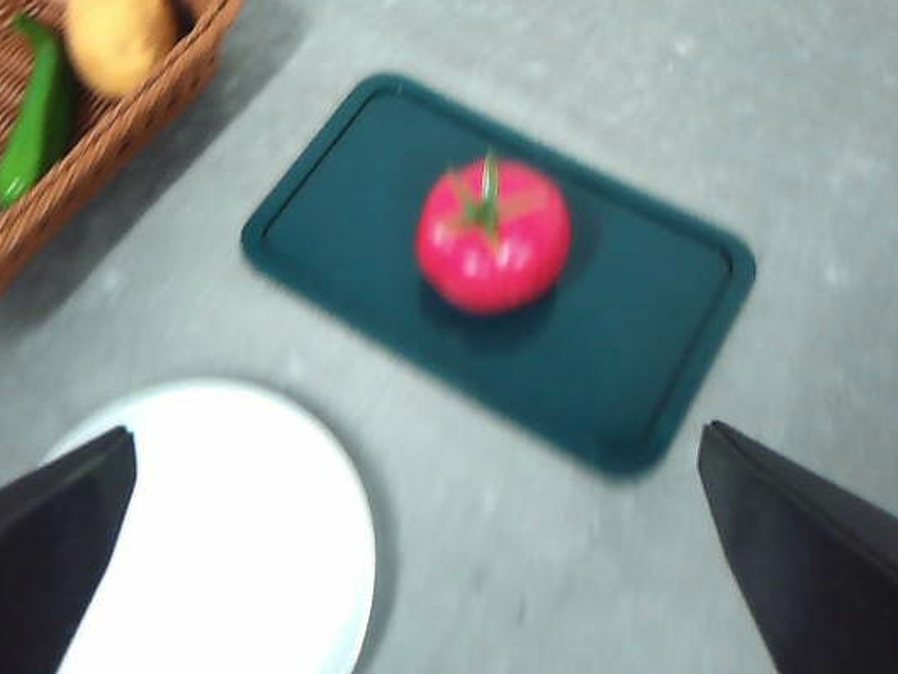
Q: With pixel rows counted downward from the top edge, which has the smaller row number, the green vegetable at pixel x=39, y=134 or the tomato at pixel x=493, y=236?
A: The green vegetable
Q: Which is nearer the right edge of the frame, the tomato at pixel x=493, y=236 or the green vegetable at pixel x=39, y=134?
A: The tomato
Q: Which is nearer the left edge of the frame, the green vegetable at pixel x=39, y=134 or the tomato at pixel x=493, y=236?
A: The green vegetable
